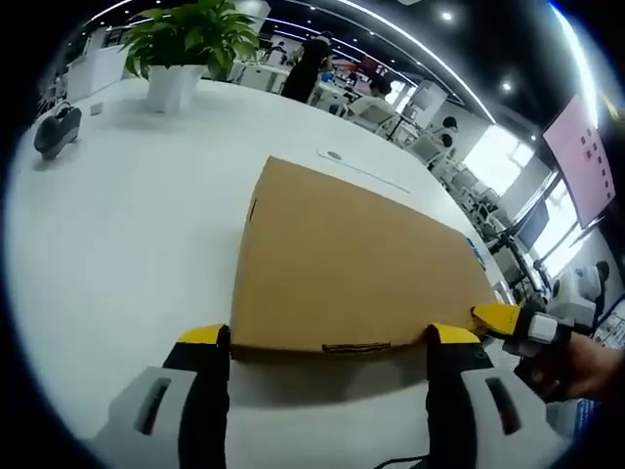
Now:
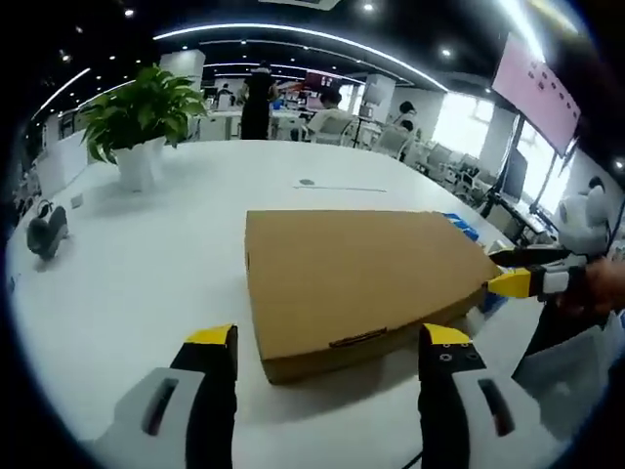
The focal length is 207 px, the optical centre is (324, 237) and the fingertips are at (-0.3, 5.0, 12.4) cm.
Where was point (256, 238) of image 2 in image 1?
[268, 187]
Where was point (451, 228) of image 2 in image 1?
[467, 249]
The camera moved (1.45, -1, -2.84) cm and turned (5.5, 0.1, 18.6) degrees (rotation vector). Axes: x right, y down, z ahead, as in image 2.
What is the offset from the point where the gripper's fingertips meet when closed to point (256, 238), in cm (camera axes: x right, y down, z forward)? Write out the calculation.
In image 1: (268, 187)
Lens distortion: too large to triangulate
Depth by eye ≈ 16.9 cm
Right of the camera ≈ -5.8 cm
Down from the camera ≈ 0.1 cm
From the fingertips = (right, down, depth) − fingertips = (-5.8, 0.1, 16.9) − (-0.3, 5.0, 12.4) = (-5.5, -4.9, 4.5) cm
Between the fingers? no
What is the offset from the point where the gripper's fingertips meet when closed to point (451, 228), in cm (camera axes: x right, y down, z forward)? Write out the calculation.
In image 1: (467, 249)
Lens distortion: too large to triangulate
Depth by eye ≈ 26.6 cm
Right of the camera ≈ 18.9 cm
Down from the camera ≈ -1.4 cm
From the fingertips = (right, down, depth) − fingertips = (18.9, -1.4, 26.6) − (-0.3, 5.0, 12.4) = (19.2, -6.4, 14.2) cm
Between the fingers? no
